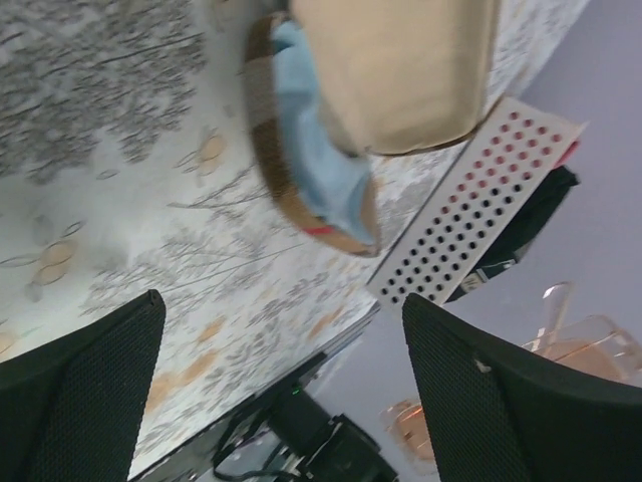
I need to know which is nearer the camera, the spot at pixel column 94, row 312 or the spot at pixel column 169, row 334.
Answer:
spot at pixel column 94, row 312
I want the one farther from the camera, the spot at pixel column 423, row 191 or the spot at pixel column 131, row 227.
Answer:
spot at pixel column 423, row 191
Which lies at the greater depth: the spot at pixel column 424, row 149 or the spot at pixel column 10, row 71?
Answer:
spot at pixel column 424, row 149
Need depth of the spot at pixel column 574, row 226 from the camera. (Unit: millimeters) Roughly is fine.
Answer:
626
